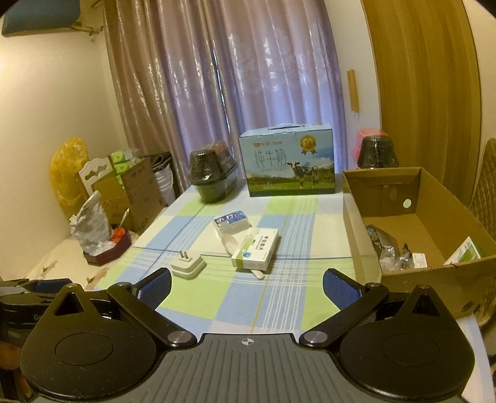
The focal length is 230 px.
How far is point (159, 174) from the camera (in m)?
1.635
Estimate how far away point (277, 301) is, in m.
0.383
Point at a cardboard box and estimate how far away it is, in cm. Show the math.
Location: (290, 158)
Edge pixels: (242, 162), (333, 158)
Size in pixels = sqrt((333 - 242)**2 + (162 - 158)**2) = 91 px
Physical size ~ 27.4 cm
Depth = focal length * physical size / size in pixels = 230 * 27.4 / 91 = 69.3 cm
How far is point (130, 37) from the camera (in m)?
1.371
